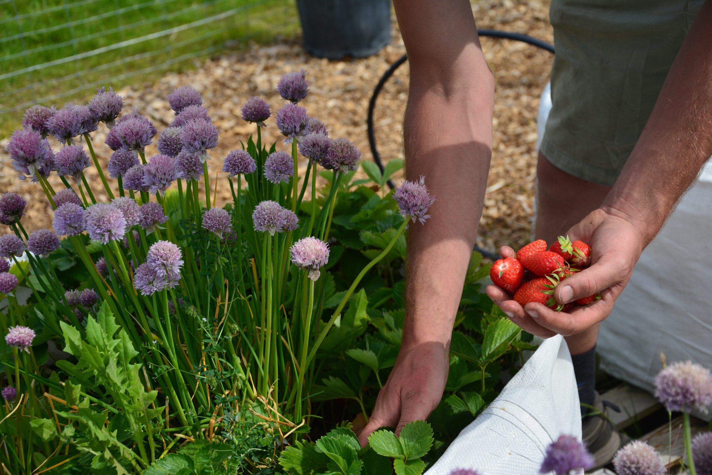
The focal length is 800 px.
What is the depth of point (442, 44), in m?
0.843
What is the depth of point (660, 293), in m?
1.077
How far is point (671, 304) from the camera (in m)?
1.066
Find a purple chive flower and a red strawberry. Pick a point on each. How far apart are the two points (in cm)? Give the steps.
Purple chive flower: pixel (131, 133), depth ≈ 67.5 cm
Red strawberry: pixel (543, 263), depth ≈ 72.8 cm
Gap across the image ≈ 37.5 cm
Depth gap = 72.8 − 67.5 = 5.3 cm
Distance = √(gap across the image² + depth gap²) = √(37.5² + 5.3²) = 37.9 cm
